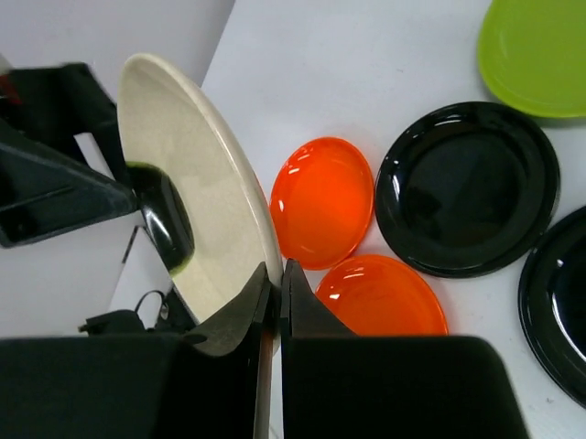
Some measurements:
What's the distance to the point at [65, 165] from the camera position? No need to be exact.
8 in
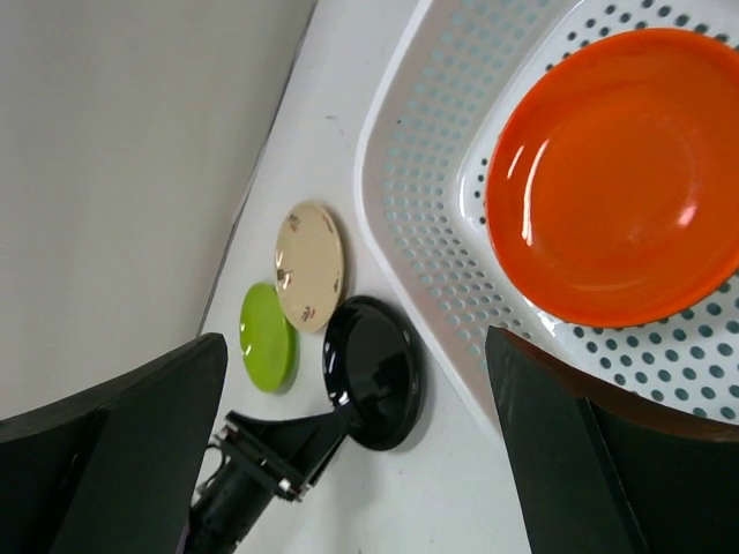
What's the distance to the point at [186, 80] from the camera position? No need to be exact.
22 in
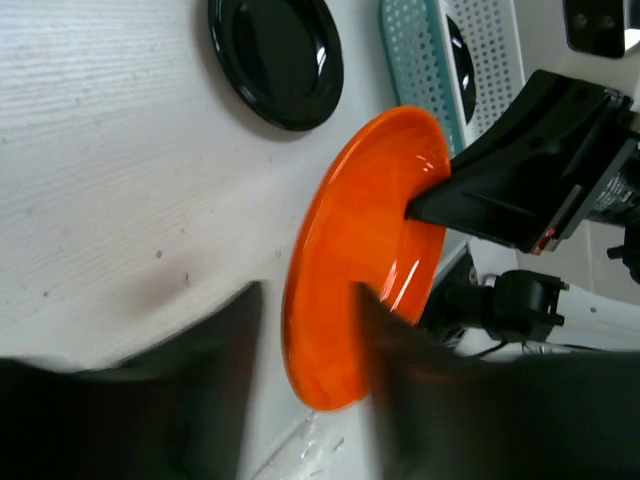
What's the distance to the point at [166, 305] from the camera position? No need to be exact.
11 in
